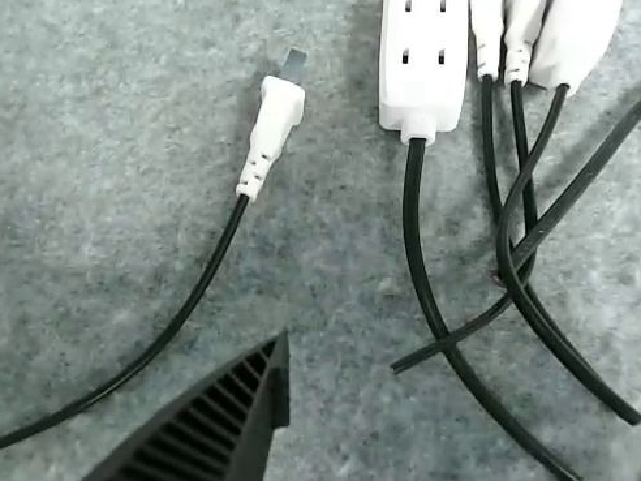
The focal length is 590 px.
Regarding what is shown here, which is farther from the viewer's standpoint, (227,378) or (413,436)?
(413,436)

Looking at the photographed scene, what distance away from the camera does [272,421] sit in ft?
0.40

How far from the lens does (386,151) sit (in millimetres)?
208

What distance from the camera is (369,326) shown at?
0.609 feet

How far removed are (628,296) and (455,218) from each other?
0.201 feet

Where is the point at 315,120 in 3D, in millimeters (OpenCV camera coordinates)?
(-2, -42, 211)

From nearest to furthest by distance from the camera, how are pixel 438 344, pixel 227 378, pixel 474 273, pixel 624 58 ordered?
1. pixel 227 378
2. pixel 438 344
3. pixel 474 273
4. pixel 624 58

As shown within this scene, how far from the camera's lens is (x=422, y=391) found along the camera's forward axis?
17.9 cm

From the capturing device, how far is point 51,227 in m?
0.19

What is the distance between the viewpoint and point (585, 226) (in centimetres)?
20.1

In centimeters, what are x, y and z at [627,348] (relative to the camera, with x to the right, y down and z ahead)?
(9.8, 3.4, 18.7)

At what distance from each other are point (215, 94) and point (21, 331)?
0.336 ft

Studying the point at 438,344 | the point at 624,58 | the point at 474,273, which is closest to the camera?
the point at 438,344

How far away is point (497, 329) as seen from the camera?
0.615 ft

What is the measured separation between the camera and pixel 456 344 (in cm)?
18.5

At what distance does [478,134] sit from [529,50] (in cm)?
3.4

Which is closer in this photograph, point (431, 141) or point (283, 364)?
point (283, 364)

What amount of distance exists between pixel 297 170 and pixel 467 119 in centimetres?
6.4

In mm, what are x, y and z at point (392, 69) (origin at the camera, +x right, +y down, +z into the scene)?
(24, -57, 199)

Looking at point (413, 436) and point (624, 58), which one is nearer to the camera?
point (413, 436)

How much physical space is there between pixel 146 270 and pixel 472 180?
0.11 m

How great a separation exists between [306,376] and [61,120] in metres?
0.12

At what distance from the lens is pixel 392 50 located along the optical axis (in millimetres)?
201
